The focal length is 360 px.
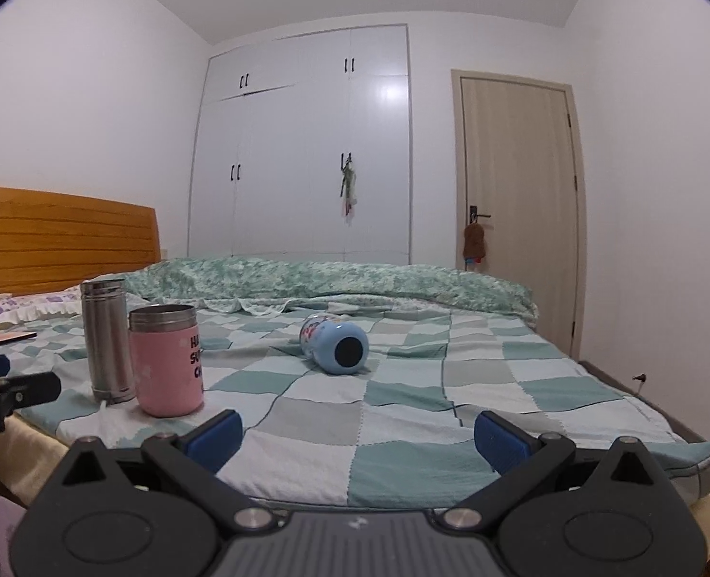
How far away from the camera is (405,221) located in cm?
222.3

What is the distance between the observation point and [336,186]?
7.547 feet

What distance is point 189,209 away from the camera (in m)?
2.55

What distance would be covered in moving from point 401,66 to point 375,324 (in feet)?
6.97

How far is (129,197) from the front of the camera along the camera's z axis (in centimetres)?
191.2

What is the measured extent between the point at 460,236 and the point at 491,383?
6.144ft

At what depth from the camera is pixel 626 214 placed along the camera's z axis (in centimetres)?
150.1

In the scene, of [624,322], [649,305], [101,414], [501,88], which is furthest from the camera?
[501,88]

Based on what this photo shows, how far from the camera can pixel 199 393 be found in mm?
339

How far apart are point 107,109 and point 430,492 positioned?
7.957 feet

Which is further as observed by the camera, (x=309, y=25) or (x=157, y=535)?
(x=309, y=25)

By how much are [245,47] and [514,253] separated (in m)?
2.67

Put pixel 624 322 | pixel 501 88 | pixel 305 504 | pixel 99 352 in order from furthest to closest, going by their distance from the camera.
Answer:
pixel 501 88
pixel 624 322
pixel 99 352
pixel 305 504

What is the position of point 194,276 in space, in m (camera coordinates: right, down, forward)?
(-0.643, -0.060, 1.330)

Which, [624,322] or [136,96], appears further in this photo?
[136,96]

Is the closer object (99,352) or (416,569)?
(416,569)

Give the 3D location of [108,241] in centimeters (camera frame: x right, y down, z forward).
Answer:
(-139.7, -30.5, 166.9)

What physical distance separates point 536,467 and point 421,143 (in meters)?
2.37

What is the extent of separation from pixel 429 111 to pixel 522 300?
1619mm

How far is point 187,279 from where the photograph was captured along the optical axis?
1315 mm

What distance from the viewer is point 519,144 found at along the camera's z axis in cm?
204.5

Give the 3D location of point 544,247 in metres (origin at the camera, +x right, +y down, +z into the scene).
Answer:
(1.203, -0.287, 2.045)

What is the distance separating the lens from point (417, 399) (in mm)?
364
